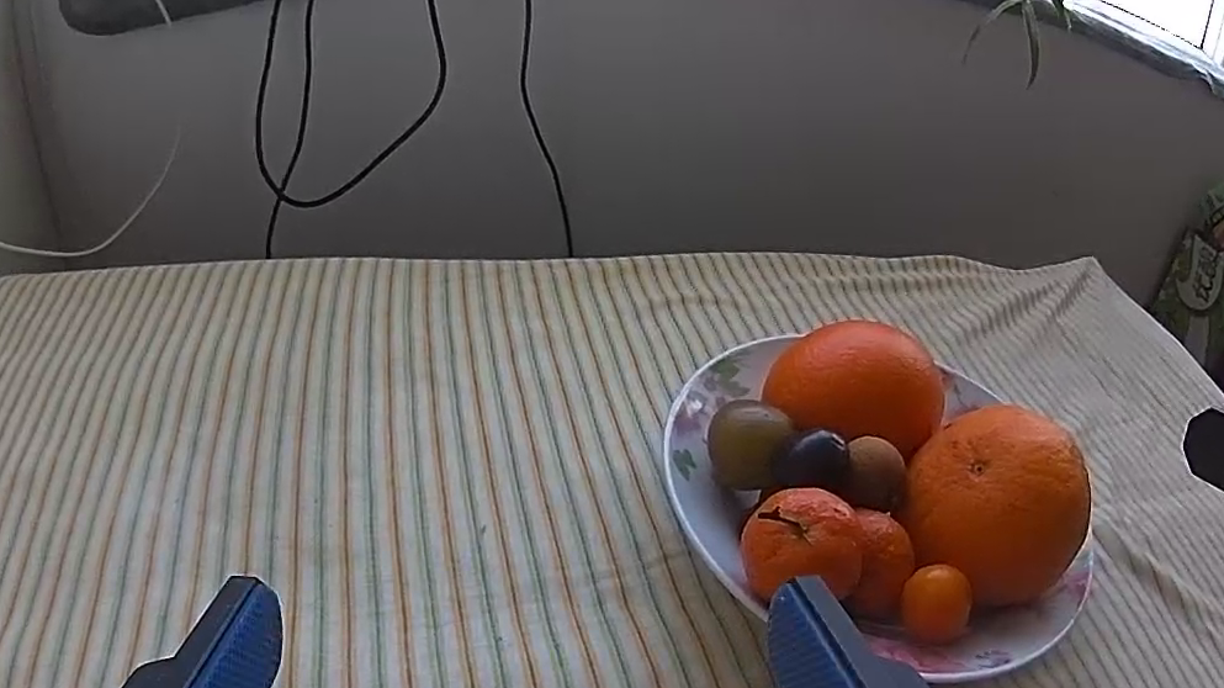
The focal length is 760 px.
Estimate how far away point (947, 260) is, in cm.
43.8
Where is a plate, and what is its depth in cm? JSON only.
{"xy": [1002, 641], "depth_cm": 19.9}
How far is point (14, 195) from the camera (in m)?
0.440
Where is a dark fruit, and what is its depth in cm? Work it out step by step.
Position in the image: (741, 440)
Edges: (725, 485), (762, 403)
Size in pixels = √((762 - 725)² + (485 - 403)²) = 90 px
True size ≈ 3.1 cm
Distance = focal length × true size / size in pixels = 760 × 3.1 / 90 = 26.2 cm
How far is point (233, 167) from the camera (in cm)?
48.8
